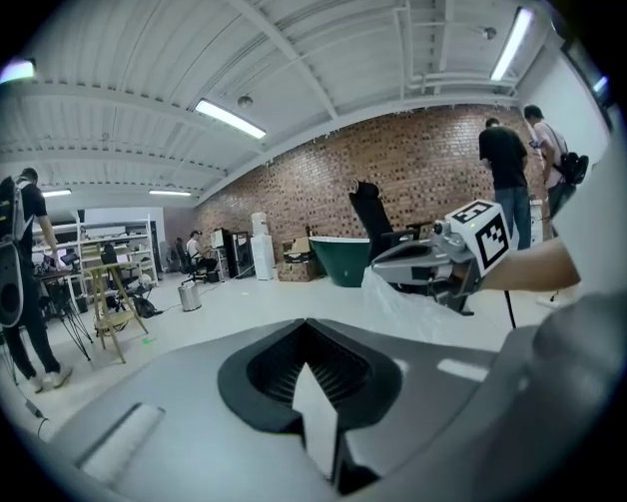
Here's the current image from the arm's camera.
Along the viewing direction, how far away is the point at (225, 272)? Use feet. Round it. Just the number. 11
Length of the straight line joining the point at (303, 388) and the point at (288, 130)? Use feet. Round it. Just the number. 12
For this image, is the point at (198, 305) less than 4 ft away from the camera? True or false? False.
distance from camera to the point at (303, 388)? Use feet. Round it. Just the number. 2
